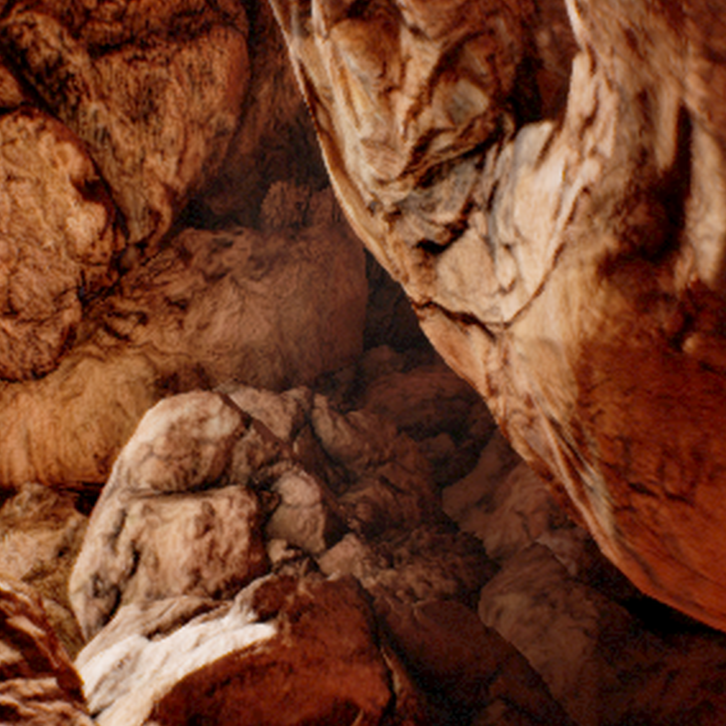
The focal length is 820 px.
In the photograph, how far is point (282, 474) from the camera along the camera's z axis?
104ft

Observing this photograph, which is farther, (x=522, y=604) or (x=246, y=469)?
(x=246, y=469)

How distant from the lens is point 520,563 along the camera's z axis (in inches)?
1156

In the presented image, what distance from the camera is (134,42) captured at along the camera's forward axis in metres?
30.6

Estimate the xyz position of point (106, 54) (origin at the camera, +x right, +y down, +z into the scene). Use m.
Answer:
(-9.74, -11.52, 30.29)

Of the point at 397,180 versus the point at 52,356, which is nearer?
the point at 397,180

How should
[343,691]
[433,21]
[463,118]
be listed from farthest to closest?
[343,691], [463,118], [433,21]

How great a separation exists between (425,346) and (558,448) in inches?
1341

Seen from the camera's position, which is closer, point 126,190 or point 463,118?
point 463,118

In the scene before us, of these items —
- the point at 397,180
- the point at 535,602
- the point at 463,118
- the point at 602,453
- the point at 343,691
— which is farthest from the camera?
the point at 535,602

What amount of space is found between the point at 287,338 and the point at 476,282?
88.3ft

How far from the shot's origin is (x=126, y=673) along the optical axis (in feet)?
62.6

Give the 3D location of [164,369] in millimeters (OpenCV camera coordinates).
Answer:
(-9209, 314, 36773)

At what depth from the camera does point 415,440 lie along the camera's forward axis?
39445mm

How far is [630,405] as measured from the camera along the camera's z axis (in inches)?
363

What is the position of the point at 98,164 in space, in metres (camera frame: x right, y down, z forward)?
(-10.59, -7.83, 31.82)

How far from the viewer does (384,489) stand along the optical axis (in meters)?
34.8

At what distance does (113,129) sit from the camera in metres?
31.3

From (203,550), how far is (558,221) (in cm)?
2132

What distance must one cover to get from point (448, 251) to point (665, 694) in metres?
15.1

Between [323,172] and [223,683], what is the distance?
2665 cm

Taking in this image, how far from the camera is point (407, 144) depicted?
14328 millimetres

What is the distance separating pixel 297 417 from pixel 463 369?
18442mm
